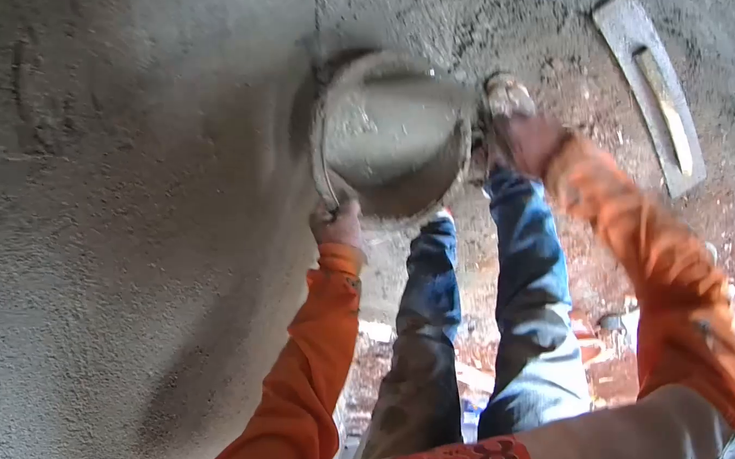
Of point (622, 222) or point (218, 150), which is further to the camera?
point (218, 150)

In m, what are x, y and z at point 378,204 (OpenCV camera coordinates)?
(0.017, -0.037, 0.503)

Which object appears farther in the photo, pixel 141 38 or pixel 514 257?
pixel 514 257

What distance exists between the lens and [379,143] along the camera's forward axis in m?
0.546

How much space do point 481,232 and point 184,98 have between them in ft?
2.588

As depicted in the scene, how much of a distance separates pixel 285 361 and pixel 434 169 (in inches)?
15.13

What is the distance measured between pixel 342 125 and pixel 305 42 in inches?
6.64

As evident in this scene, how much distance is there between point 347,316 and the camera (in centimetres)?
39.4

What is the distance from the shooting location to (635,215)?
0.232 meters

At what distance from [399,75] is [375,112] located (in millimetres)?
79

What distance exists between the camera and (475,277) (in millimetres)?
1000

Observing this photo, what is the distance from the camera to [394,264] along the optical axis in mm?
1034

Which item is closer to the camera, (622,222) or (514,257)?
(622,222)

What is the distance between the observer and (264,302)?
53.4 centimetres

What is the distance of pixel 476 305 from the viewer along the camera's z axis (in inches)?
43.81

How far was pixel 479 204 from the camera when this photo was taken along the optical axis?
2.668 ft

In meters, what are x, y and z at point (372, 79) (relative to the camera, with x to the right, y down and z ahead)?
(0.008, -0.222, 0.463)

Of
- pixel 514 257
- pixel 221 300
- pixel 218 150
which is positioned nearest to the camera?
pixel 218 150

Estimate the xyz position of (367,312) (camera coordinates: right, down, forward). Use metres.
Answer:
(0.002, 0.350, 1.377)

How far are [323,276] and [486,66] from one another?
1.548 feet

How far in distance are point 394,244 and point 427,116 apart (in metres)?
0.518

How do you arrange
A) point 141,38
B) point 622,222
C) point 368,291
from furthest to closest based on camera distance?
point 368,291 > point 622,222 > point 141,38

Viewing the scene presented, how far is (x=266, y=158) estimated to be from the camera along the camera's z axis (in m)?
0.457
